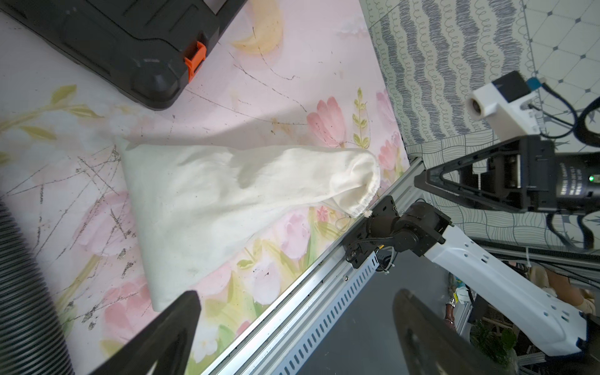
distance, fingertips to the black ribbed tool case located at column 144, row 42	269 millimetres
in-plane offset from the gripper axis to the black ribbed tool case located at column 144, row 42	left: 154 millimetres; up: 111 millimetres
